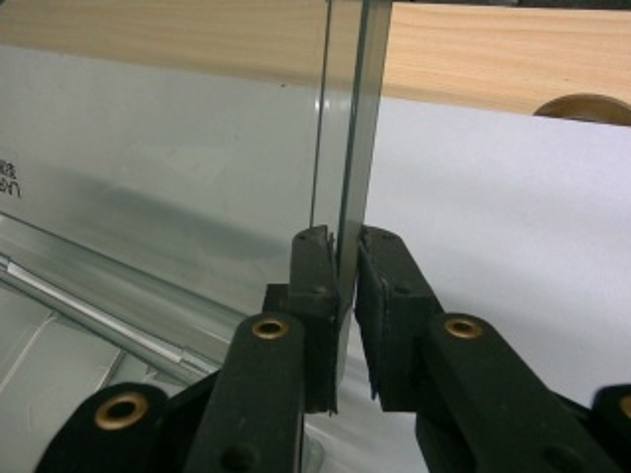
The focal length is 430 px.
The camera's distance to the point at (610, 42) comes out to 21.7 cm.
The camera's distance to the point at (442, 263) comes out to 16.2 cm.
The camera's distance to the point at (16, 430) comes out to 14.5 cm.
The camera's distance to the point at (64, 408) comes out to 15.8 cm.
